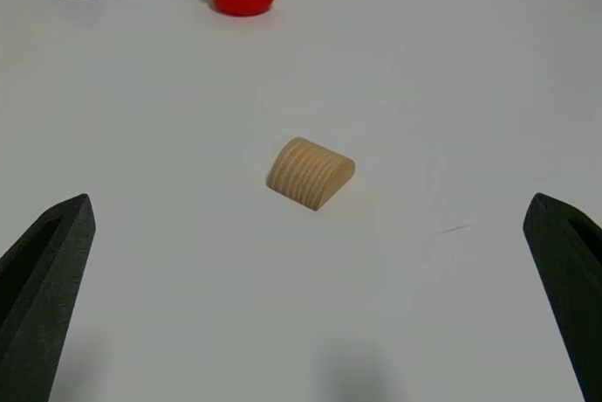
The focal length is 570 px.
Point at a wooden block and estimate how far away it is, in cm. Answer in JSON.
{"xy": [313, 170], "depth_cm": 27.2}
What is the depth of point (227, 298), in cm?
23.1
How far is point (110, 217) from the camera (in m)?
0.262
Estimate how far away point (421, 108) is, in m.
0.352
